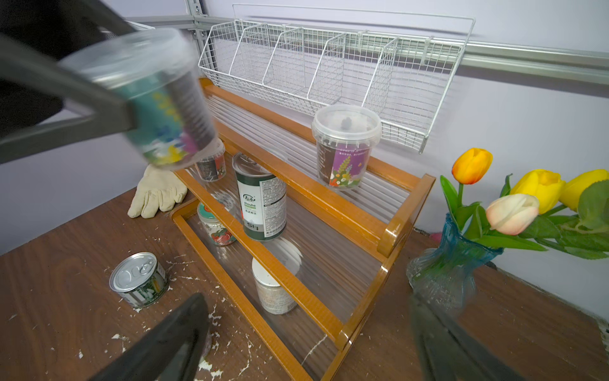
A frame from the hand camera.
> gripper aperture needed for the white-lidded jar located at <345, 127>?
5.9 cm
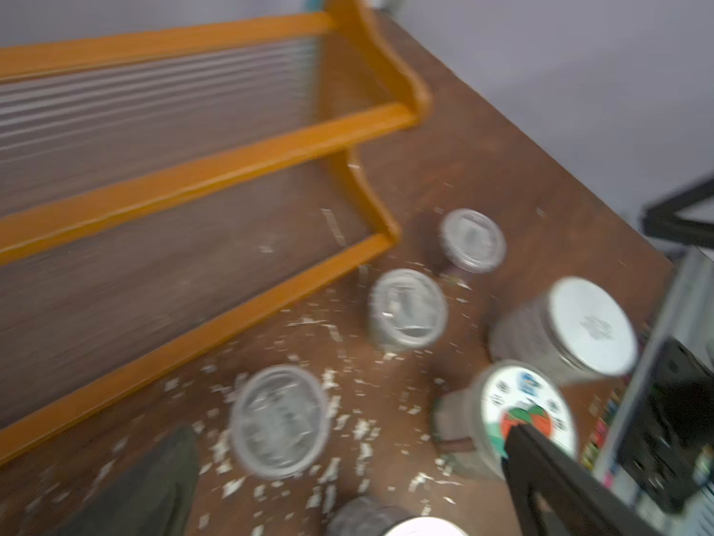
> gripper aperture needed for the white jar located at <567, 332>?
8.6 cm
